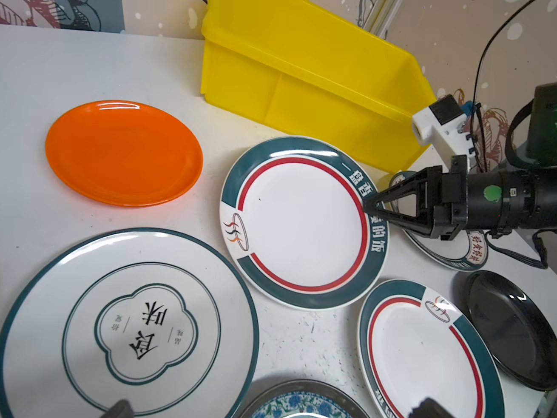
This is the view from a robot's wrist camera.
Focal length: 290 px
Would rotating the camera to the right push the black plate at (509, 321) further from the centre of view? no
Which direction of camera yaw, right or left, would take the black plate at (509, 321) farther from the middle of the image? left
